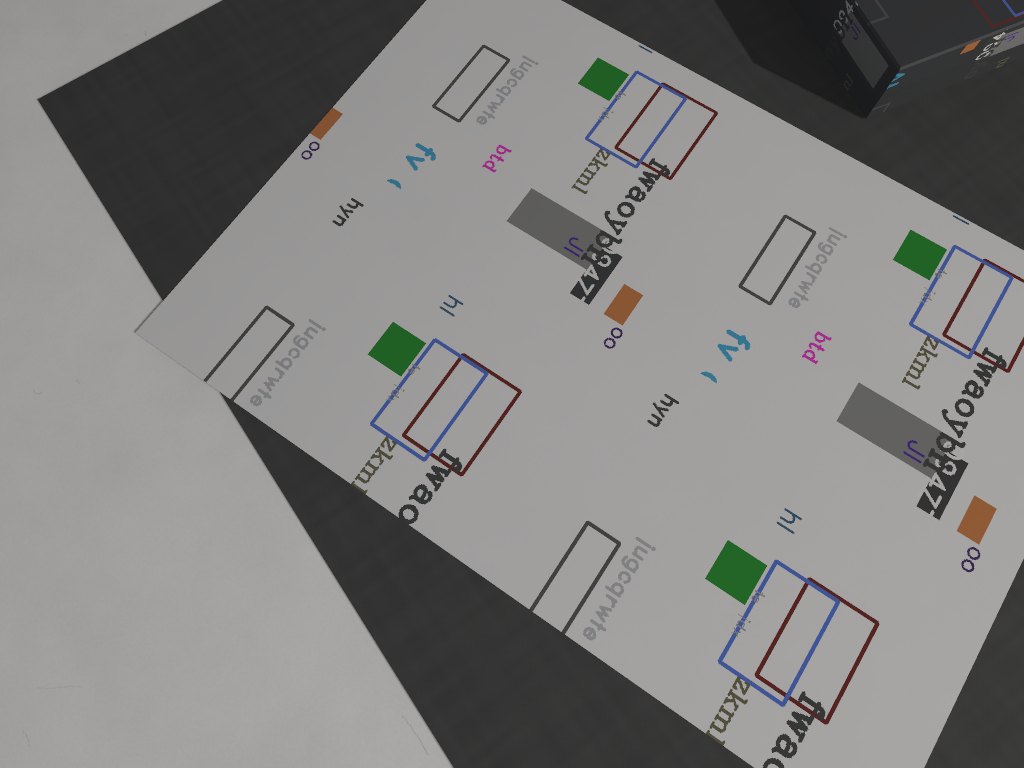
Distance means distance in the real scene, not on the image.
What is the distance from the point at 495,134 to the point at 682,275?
0.09 meters

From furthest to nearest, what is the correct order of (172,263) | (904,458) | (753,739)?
1. (172,263)
2. (904,458)
3. (753,739)

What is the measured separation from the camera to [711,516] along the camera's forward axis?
0.26 meters

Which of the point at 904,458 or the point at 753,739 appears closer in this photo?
the point at 753,739

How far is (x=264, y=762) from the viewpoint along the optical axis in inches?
9.46

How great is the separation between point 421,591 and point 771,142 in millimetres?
214

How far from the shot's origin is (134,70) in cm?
31.5

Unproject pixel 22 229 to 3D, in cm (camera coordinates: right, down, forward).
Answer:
(-18.5, -5.8, 29.5)

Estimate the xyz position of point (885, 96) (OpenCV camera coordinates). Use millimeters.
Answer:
(141, -109, 295)

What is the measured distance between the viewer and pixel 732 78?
313 mm

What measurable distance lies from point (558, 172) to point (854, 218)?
0.11 metres

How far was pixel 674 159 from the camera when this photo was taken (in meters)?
0.30

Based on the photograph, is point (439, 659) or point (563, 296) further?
point (563, 296)

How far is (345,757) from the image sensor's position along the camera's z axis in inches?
9.47

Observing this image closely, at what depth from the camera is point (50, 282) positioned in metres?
0.29

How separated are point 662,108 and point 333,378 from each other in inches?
6.55

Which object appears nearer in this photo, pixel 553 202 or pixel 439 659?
pixel 439 659

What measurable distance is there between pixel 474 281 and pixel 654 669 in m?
0.15

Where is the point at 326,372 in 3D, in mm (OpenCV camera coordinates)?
(-66, -4, 277)

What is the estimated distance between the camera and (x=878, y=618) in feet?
0.82

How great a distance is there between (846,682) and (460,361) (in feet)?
0.54

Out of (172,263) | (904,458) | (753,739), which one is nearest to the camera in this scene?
(753,739)

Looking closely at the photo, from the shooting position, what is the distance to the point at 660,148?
30.3cm
